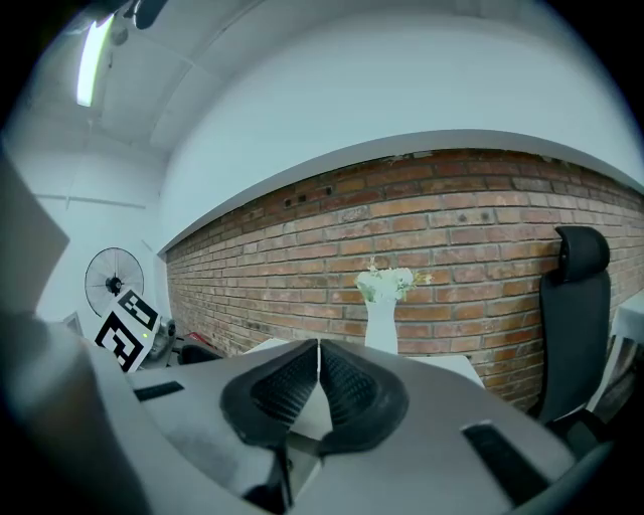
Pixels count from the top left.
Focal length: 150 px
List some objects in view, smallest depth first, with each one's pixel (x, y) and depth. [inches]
- white flower bouquet: [375, 286]; 12.7 in
- white flower vase: [380, 334]; 13.3 in

